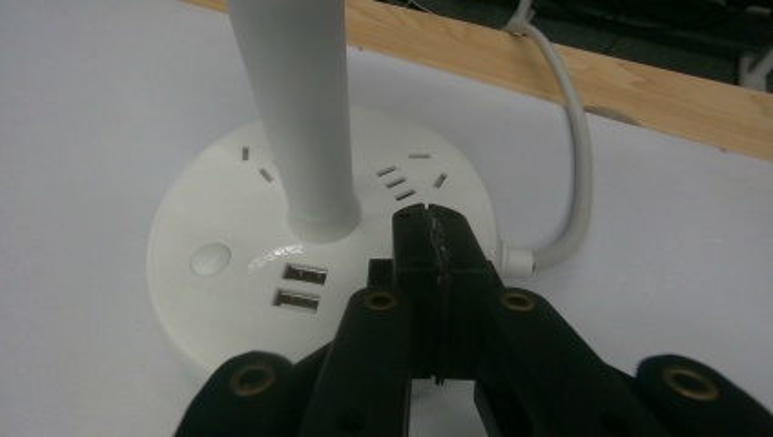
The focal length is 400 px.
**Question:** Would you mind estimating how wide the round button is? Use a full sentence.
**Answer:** Width-wise, the round button comes in at 0.5 in.

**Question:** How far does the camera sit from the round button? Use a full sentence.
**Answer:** The distance from the camera to the round button is 4.8 in.

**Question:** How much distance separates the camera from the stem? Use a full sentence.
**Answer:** The depth of the stem is 3.5 in.

